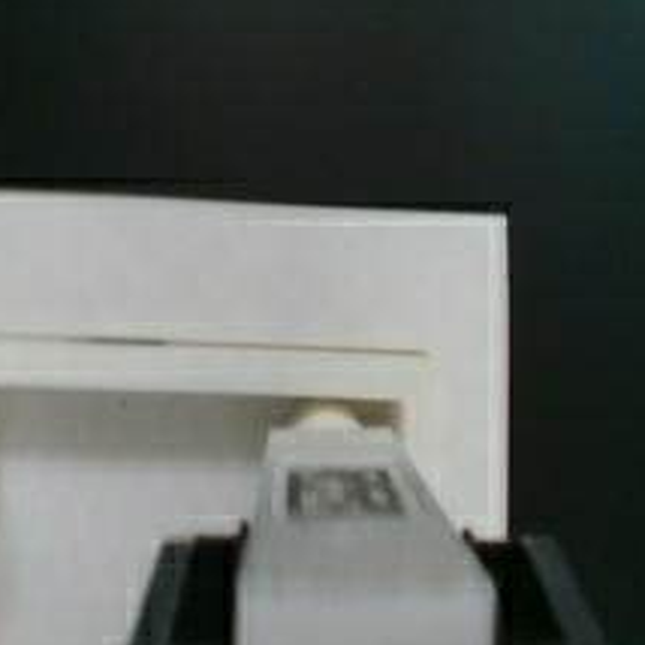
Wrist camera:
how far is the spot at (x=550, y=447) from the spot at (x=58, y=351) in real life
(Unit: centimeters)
14 cm
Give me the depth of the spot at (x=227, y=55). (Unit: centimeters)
15 cm
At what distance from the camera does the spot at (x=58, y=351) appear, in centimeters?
12 cm
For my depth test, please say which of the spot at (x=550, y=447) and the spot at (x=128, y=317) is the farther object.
the spot at (x=550, y=447)
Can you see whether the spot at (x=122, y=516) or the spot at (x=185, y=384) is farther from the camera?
the spot at (x=122, y=516)
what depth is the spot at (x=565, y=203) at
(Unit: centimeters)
15 cm
